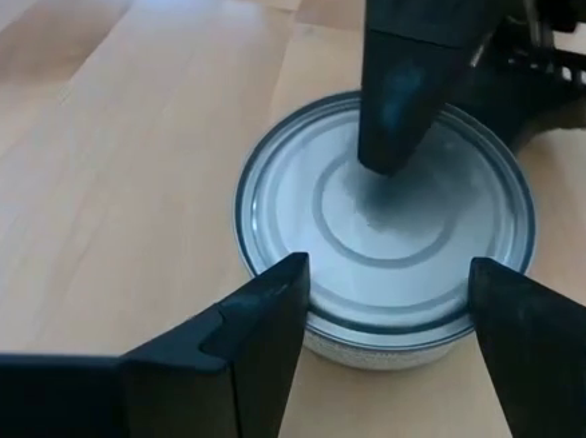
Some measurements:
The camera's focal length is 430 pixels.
left-right and up-down from the tool axis to the short round tin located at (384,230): left by 0.001m, then up by 0.010m
